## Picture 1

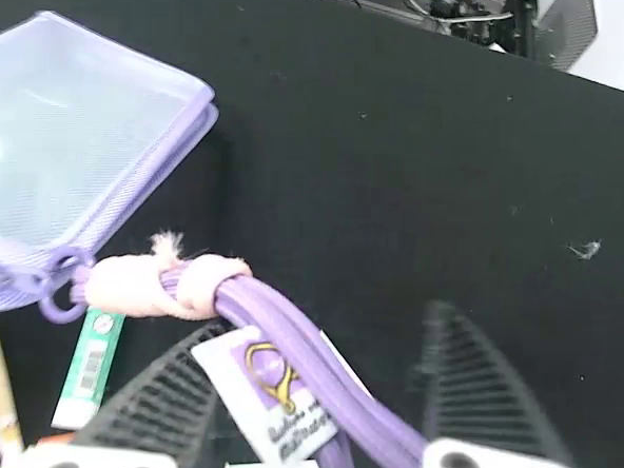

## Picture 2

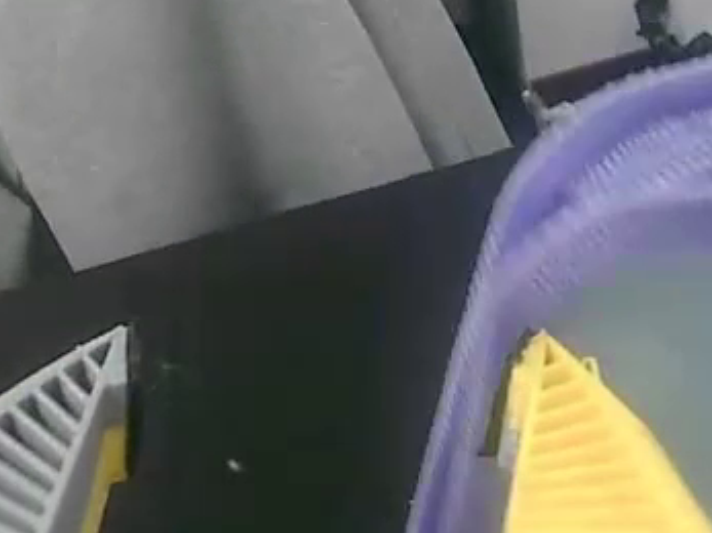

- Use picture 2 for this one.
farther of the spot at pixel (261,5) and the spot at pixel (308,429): The spot at pixel (261,5).
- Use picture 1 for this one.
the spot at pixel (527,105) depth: 14.9 inches.
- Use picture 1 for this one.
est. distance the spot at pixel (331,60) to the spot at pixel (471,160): 5.2 inches.
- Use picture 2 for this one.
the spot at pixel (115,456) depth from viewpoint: 4.5 inches.
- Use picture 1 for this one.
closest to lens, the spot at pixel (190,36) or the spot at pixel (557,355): The spot at pixel (557,355).
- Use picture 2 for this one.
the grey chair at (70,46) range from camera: 24.4 inches.
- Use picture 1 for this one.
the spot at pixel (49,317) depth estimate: 10.6 inches.
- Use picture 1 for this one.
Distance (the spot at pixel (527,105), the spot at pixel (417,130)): 3.7 inches.
